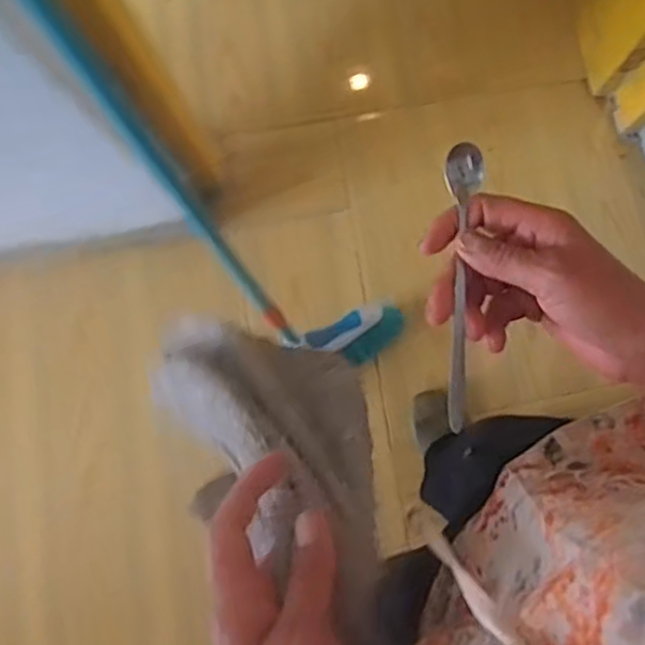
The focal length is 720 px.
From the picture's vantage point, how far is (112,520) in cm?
141.1

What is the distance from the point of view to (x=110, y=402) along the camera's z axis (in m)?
1.419

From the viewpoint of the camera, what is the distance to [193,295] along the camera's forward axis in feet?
4.627

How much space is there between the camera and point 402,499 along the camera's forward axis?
133.8cm

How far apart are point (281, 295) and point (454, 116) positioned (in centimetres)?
48.1

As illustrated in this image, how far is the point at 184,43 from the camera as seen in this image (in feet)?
4.681

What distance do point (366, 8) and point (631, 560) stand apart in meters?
1.373

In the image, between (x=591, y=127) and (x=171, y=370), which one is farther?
(x=591, y=127)

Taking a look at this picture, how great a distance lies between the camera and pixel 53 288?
1.404m

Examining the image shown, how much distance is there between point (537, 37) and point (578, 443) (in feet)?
4.043

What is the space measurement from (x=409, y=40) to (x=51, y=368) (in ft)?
3.109

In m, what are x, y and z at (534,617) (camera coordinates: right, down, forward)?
(0.080, 0.104, 0.281)

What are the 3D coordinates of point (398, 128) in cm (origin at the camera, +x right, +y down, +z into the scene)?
(15.2, -38.2, 134.3)

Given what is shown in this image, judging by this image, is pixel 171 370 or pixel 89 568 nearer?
pixel 171 370

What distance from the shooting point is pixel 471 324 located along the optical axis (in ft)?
1.334

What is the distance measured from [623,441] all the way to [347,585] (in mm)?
163

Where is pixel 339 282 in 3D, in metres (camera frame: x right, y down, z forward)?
(0.038, -0.086, 1.371)

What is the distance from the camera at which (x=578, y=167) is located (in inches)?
53.43

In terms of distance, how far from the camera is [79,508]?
1420mm

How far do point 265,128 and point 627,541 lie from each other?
4.071 feet
